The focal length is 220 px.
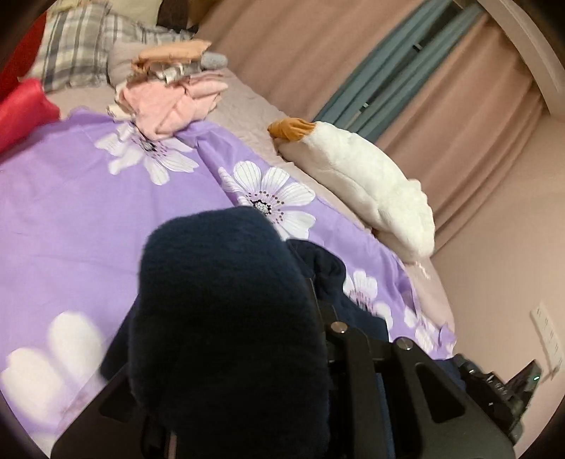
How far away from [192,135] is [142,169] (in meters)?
0.189

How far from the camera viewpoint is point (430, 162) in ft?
3.442

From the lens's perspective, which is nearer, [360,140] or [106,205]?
[106,205]

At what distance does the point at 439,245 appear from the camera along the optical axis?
1.309m

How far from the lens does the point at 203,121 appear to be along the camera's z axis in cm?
45.4

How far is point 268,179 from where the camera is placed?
1.533 ft

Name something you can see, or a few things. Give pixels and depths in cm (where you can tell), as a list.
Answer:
- white plush toy [367,183]: 50.9 cm
- purple bedspread [70,211]
- red cushion [25,105]
- plaid pillow [73,46]
- pink curtains [459,105]

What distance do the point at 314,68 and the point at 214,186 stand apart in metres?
1.021

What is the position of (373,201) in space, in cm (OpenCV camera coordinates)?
(22.4, -7.5, 51.1)

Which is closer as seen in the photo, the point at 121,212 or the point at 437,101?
the point at 121,212

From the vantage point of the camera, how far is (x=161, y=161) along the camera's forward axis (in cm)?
35.2

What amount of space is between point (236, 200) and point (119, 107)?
0.398 m

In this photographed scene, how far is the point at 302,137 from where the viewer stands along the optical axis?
0.504 meters

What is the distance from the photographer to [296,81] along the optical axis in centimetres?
100.7

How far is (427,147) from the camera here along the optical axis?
3.319 feet

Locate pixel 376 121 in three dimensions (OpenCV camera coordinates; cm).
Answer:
(50.8, -60.2, 101.2)

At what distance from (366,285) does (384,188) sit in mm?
249

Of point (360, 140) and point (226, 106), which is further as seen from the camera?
point (226, 106)
